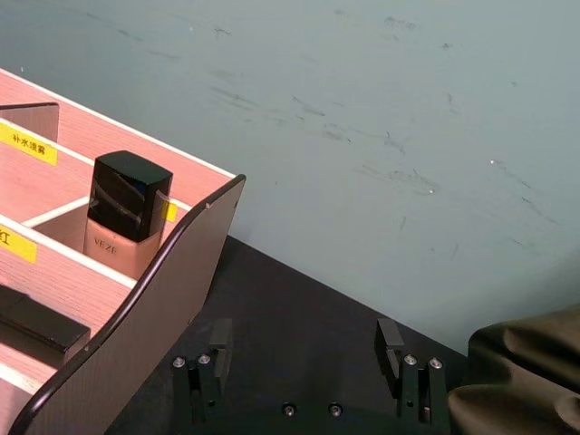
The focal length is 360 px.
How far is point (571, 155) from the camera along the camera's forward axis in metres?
0.330

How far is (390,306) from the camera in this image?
44.1 cm

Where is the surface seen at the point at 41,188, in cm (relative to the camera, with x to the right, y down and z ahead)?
(-17.5, -2.0, 25.2)

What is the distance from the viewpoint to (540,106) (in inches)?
12.75

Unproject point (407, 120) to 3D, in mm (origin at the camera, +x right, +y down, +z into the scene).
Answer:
(122, -99, 363)

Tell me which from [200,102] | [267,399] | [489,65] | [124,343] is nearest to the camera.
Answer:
[124,343]

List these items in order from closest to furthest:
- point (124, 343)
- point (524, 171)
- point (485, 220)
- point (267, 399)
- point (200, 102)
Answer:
1. point (124, 343)
2. point (267, 399)
3. point (524, 171)
4. point (485, 220)
5. point (200, 102)

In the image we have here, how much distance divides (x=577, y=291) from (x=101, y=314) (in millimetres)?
443

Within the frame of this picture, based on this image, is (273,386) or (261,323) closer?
(273,386)

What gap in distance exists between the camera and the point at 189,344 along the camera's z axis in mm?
289

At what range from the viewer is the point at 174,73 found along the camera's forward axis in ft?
1.382

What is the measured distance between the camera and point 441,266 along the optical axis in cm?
40.4

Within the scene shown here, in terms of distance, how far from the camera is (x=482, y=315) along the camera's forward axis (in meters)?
0.410

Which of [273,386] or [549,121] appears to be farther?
[549,121]

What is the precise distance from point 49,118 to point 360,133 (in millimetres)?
285

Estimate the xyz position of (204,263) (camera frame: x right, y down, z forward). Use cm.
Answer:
(-6.2, 3.4, 26.5)

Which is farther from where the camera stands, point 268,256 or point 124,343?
point 268,256

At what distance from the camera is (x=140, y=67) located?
431mm

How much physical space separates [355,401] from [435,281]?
0.589ft

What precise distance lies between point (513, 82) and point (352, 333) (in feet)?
0.941

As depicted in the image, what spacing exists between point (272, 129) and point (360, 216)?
14.2 centimetres

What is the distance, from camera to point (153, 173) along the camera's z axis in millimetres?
205

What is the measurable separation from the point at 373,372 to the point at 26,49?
58.4 cm
